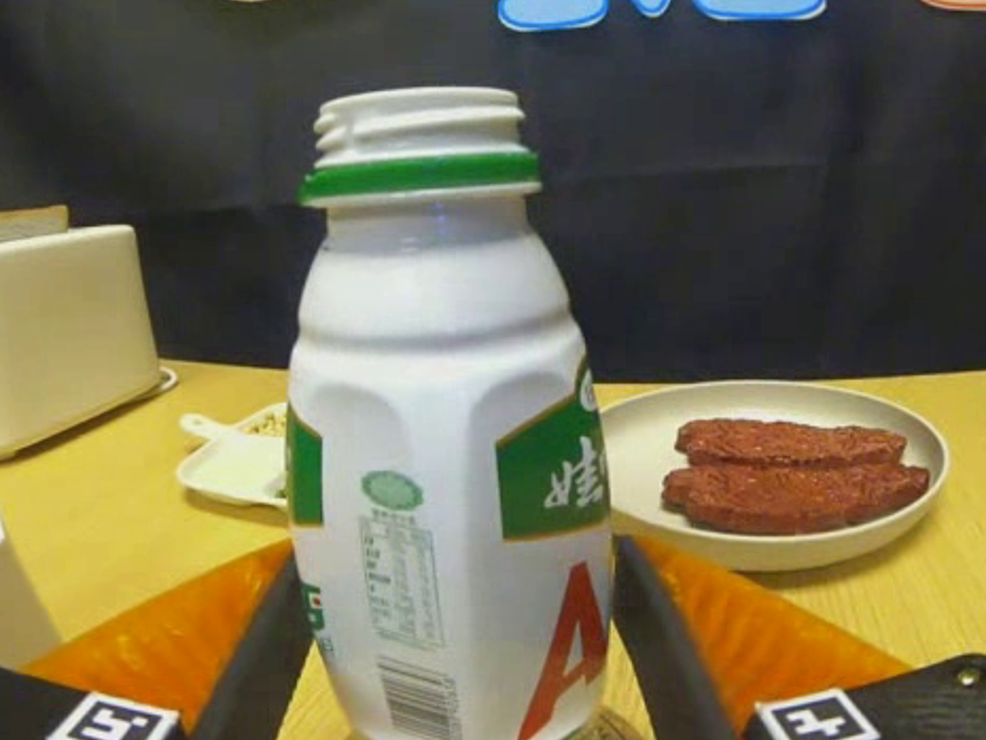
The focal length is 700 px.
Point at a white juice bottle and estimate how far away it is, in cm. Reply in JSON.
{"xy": [442, 395], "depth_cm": 9.5}
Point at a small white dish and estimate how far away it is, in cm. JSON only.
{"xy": [234, 469], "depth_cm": 36.6}
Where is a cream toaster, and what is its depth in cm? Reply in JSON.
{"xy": [18, 321], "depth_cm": 41.4}
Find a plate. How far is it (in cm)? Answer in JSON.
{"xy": [639, 416], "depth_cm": 39.1}
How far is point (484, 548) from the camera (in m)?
0.097
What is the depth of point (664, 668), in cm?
9.9
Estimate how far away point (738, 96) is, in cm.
59.1
